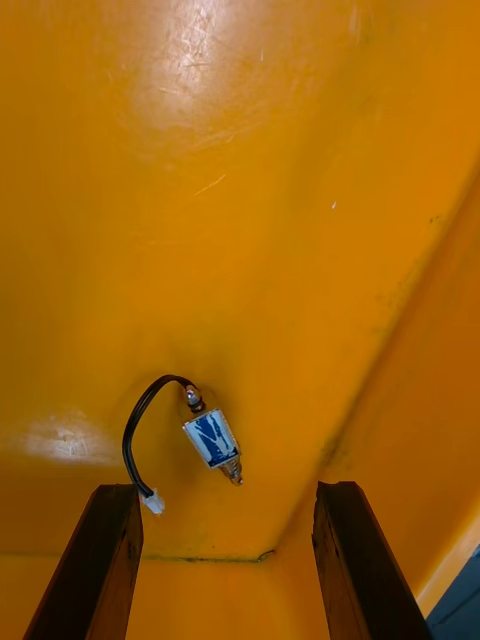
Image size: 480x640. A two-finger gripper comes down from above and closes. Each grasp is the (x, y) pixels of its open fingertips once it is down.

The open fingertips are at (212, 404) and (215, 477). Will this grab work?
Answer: No

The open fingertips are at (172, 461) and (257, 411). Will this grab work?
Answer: Yes

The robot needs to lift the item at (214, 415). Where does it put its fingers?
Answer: [[178, 464], [257, 426]]

